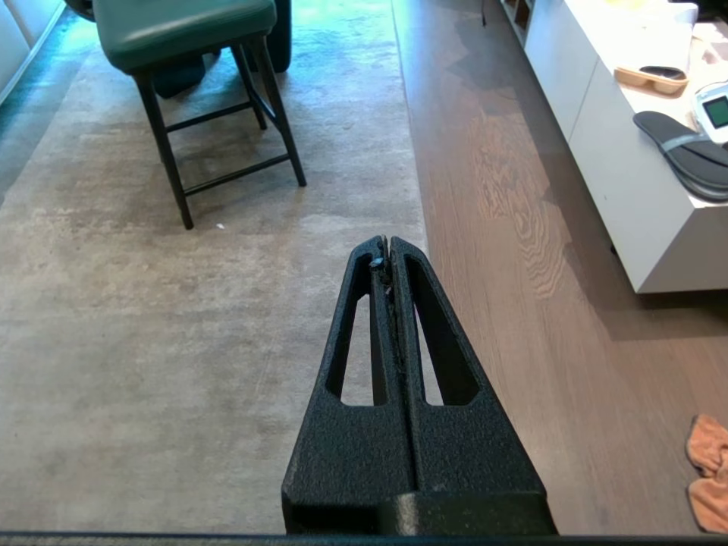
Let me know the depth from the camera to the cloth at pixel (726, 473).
I'd say 1021 mm.

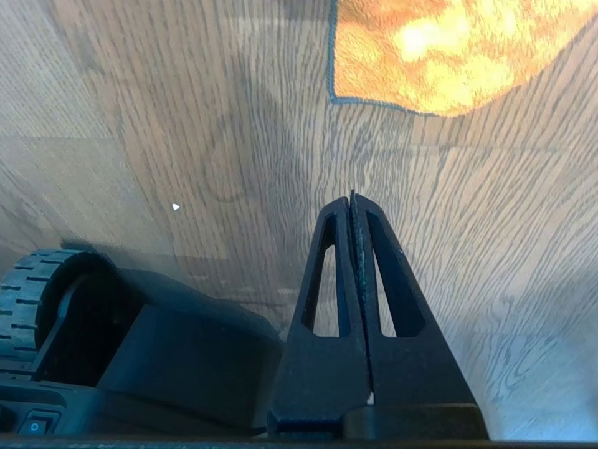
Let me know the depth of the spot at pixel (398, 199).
I'd say 367 mm.

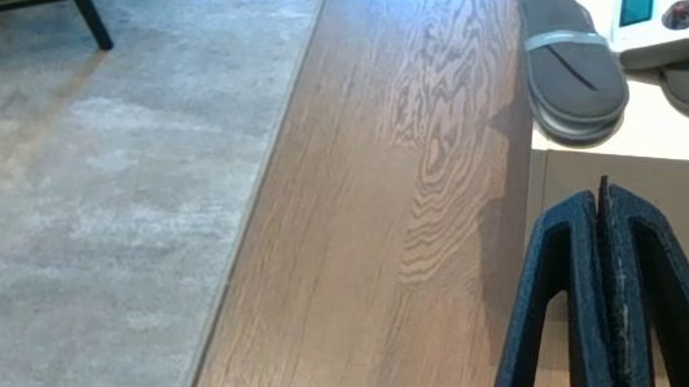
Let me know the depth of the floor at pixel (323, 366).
I'd say 1267 mm.

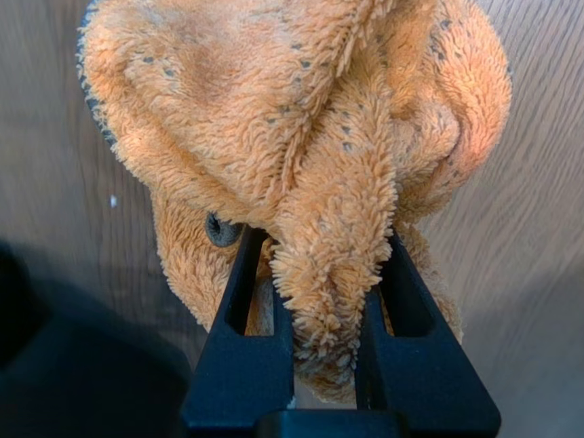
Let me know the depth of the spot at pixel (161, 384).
I'd say 498 mm.

